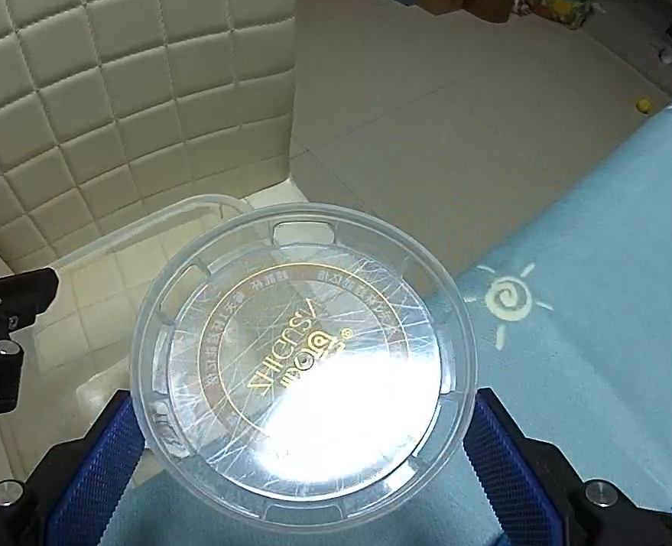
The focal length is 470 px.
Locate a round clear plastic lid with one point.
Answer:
[304,363]

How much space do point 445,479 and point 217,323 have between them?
4.09 inches

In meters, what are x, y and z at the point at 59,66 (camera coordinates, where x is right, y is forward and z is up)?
(-0.237, 0.330, 0.181)

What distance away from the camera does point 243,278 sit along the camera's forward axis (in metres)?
0.13

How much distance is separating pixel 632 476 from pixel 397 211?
3.524 ft

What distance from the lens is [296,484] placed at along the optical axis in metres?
0.11

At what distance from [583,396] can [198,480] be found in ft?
0.53

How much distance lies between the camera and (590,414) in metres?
0.18

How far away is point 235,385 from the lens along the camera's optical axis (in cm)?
11.6

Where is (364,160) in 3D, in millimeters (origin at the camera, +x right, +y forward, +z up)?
(81, 1292, 312)

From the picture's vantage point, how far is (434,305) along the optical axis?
0.13 m

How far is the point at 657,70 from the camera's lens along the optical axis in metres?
1.93

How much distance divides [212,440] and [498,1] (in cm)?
221.7

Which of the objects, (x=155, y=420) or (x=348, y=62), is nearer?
(x=155, y=420)

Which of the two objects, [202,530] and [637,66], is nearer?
[202,530]

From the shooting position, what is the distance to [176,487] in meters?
0.15

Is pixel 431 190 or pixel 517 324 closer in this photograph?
pixel 517 324

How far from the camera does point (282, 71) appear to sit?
18.06 inches
